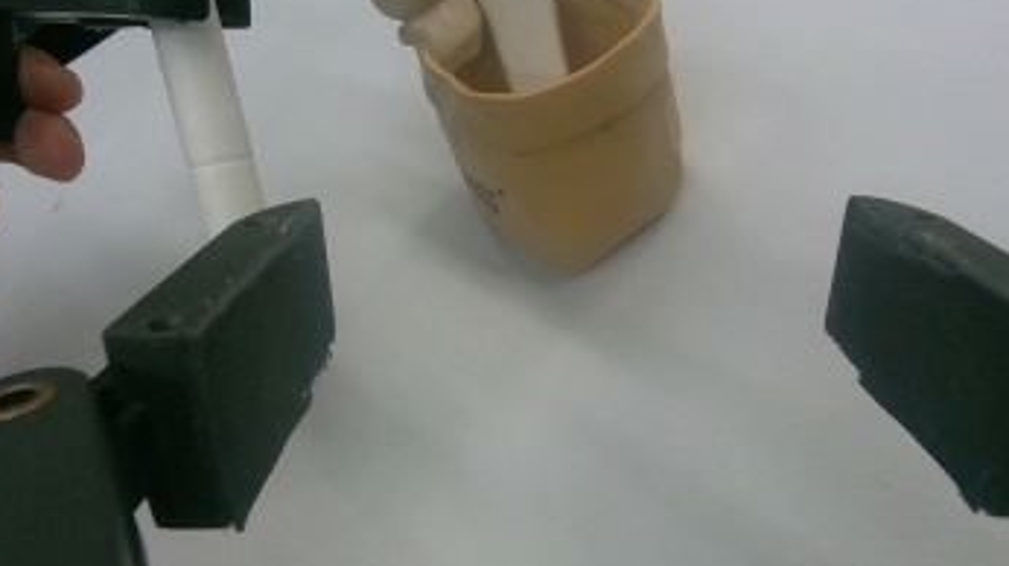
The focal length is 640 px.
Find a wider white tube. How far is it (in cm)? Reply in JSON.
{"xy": [191, 45], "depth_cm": 12.0}
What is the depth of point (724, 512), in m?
0.156
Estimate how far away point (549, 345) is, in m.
0.198
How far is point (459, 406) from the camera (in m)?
0.193
